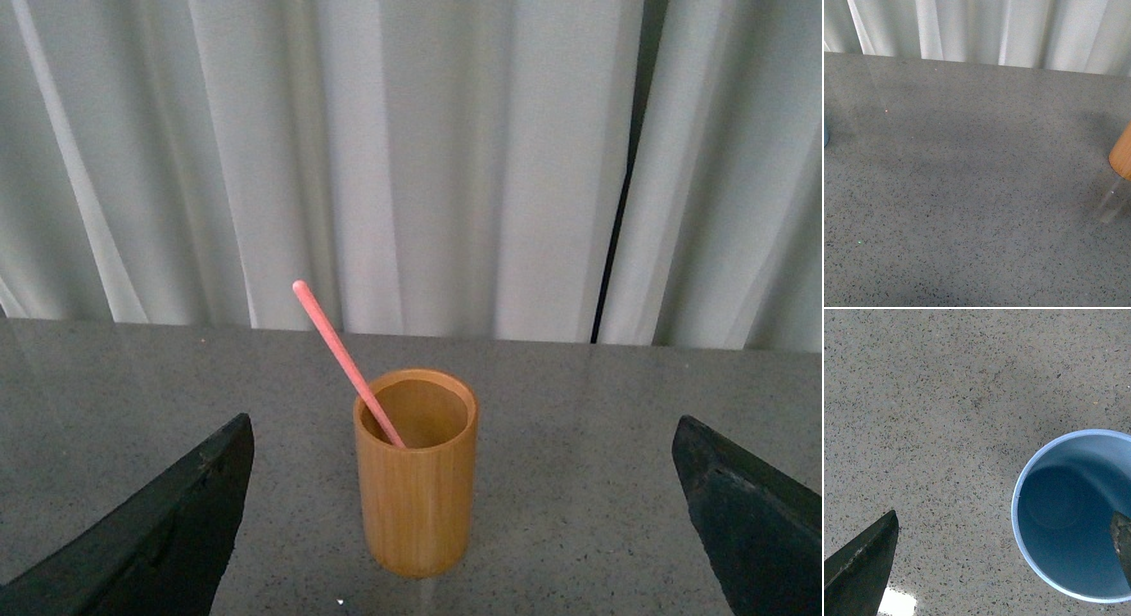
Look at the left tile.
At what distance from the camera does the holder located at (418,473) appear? Approximately 30.3 cm.
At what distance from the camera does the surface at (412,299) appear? Approximately 61.3 cm.
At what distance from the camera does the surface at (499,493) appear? Approximately 42.8 cm.
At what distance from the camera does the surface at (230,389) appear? Approximately 55.1 cm.
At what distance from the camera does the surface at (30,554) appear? Approximately 38.5 cm.
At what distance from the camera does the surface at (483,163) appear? Approximately 55.0 cm.
